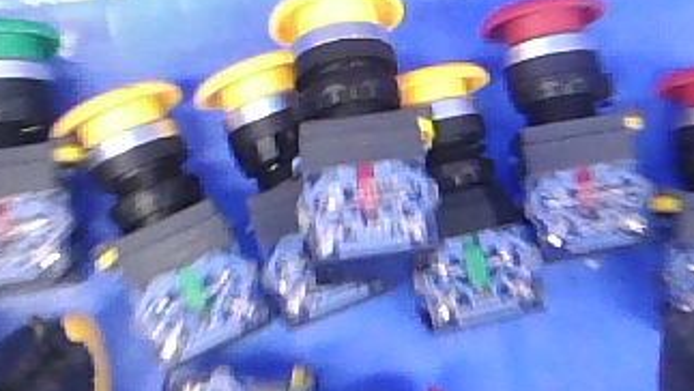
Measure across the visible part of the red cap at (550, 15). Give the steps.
True size ≈ 3.7 cm
Edges: (481, 28), (606, 5)
Apparent size = √((606 − 481)² + (28 − 5)²) = 127 px
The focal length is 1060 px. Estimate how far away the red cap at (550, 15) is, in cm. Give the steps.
Distance from the camera = focal length × true size / apparent size = 1060 × 3.7 / 127 = 30.9 cm
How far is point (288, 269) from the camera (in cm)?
28.8
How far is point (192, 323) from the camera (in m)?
0.286
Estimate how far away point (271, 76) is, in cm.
30.2
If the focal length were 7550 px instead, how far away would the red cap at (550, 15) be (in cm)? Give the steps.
Distance from the camera = focal length × true size / apparent size = 7550 × 3.7 / 127 = 220.0 cm
